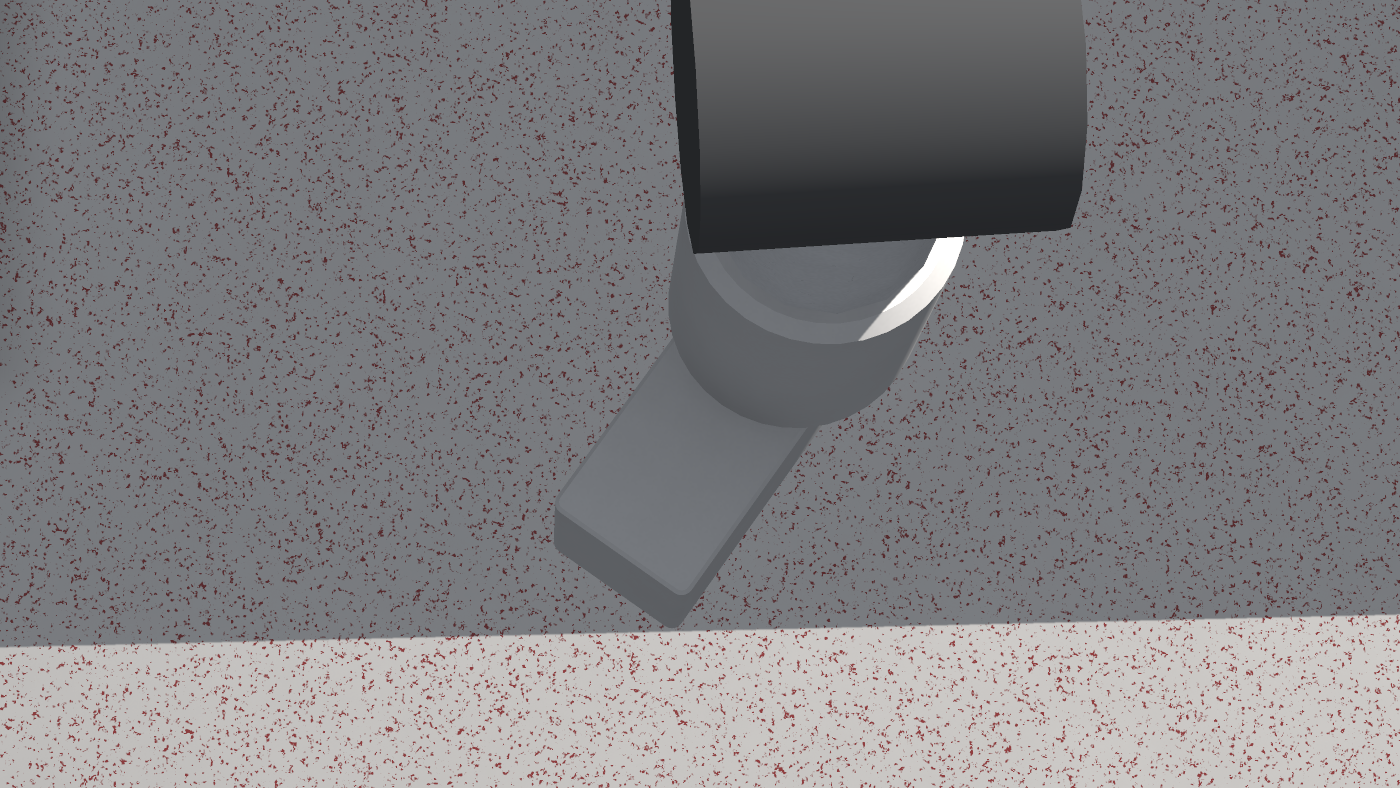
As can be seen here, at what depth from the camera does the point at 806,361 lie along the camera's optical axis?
1.799 feet

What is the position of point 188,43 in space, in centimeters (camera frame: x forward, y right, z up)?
(163.5, -27.8, 19.0)

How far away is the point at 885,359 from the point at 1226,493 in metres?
1.081

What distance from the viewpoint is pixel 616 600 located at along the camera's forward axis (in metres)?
1.587

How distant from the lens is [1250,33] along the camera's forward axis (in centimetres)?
166.6

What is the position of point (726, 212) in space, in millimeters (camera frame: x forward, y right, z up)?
(452, 4, 27)

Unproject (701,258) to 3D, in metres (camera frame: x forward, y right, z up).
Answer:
(0.537, 0.000, 0.024)

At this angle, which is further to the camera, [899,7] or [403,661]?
[403,661]

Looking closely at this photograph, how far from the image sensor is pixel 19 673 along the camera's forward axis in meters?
1.564

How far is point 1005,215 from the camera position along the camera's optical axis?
1.511ft

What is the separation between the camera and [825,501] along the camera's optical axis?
1603 millimetres

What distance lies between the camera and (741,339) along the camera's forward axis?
1.804 ft

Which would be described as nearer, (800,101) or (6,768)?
(800,101)

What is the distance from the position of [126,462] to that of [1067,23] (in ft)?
3.939

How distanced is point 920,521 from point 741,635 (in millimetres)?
114

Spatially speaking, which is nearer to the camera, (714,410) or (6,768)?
(714,410)

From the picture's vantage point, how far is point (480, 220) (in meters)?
1.623

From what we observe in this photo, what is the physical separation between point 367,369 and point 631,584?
99.7 cm

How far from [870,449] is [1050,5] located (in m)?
1.167

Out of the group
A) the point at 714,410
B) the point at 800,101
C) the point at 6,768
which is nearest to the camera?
the point at 800,101

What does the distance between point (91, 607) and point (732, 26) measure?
1.186 meters

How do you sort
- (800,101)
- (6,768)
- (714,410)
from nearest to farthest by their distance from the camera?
(800,101) < (714,410) < (6,768)

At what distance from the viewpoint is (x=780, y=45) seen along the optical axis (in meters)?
0.443
